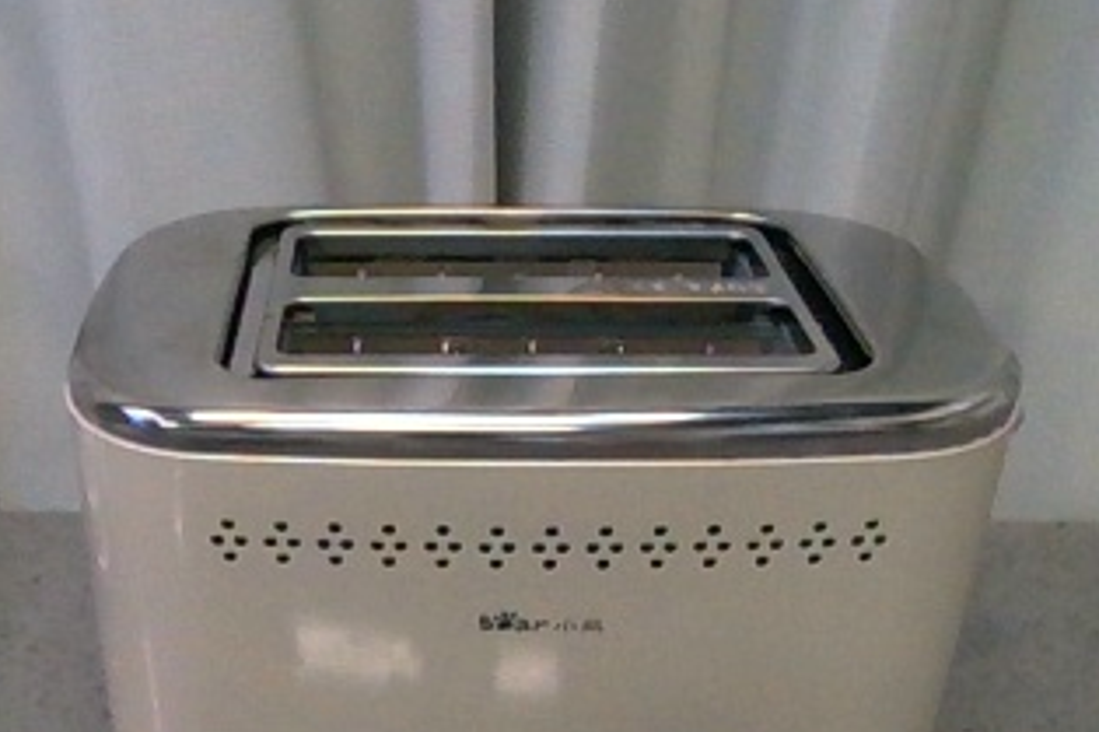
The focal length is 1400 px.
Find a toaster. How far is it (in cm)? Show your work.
Location: (533, 541)
Opposite edges: (96, 562), (974, 562)
Span in pixels = 974 − 96 = 878 px
Actual span ≈ 23.2 cm
Depth = focal length × actual span / span in pixels = 1400 × 23.2 / 878 = 37.0 cm
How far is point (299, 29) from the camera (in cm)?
52.6
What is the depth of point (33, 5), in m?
0.534
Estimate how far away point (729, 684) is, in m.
0.373
